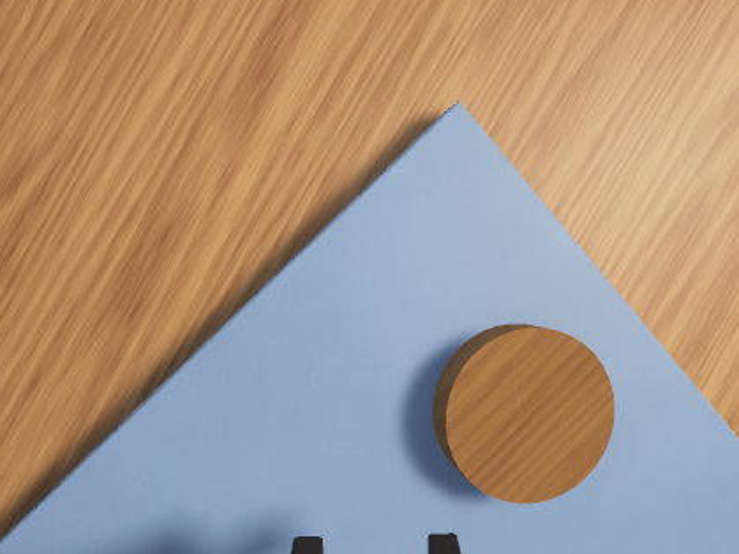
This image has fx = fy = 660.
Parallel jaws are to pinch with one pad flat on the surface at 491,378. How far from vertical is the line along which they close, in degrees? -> 0
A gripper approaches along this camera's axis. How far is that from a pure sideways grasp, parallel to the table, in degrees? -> 80
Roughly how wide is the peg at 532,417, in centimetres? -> 4.6
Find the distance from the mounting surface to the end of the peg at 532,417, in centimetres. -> 1.2
